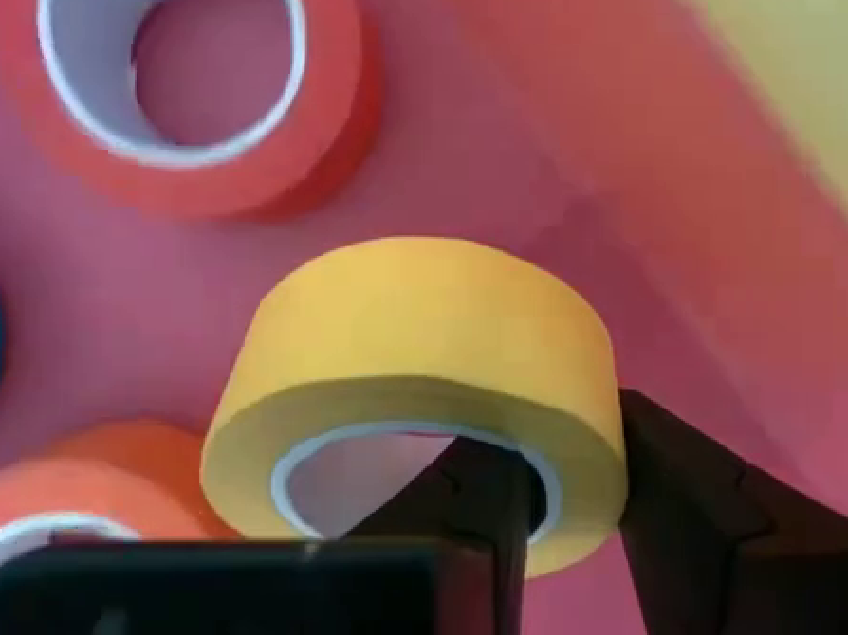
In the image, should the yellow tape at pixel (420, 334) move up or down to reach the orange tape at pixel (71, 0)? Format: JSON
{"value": "up"}
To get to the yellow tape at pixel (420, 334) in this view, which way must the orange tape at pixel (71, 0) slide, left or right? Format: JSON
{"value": "right"}
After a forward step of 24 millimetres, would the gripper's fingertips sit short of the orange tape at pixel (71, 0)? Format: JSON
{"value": false}
